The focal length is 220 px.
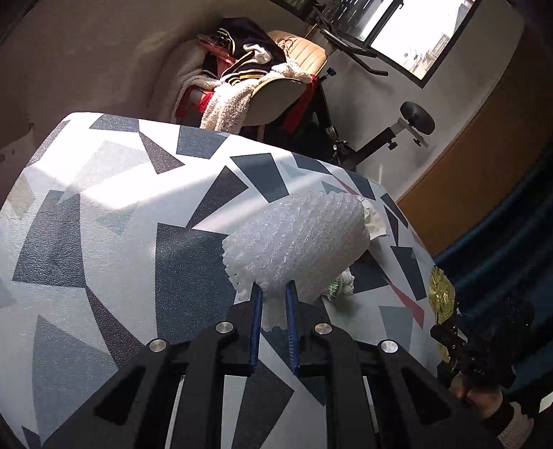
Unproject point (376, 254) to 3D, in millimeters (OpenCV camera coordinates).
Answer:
(199, 59, 402)

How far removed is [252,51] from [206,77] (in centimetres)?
21.4

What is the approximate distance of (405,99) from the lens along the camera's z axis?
979 mm

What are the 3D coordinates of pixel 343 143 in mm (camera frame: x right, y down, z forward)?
(308, -376, 927)

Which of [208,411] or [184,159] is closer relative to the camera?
[208,411]

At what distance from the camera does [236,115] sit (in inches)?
25.87

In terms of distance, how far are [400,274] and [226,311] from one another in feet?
1.201

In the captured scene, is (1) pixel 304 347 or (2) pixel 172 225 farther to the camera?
(2) pixel 172 225

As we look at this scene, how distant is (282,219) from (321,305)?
0.177m

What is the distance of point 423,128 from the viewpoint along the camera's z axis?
2.669 feet

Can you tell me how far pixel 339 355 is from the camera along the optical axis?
6.0cm

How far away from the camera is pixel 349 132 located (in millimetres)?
1292

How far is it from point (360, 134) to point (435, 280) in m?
1.254

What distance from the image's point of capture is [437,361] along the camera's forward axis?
28.5cm

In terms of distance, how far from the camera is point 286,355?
0.675 ft

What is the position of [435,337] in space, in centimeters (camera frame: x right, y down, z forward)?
(18.9, 13.2, 18.1)

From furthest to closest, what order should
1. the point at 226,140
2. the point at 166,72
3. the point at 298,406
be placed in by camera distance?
the point at 166,72
the point at 226,140
the point at 298,406

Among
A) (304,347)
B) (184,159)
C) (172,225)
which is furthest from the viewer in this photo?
(184,159)

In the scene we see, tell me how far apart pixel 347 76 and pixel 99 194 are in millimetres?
1488

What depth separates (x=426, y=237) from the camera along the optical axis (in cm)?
72.0

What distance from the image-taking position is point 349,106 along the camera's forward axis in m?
1.222

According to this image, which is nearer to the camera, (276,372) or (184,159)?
(276,372)

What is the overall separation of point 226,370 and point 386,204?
64.1 cm
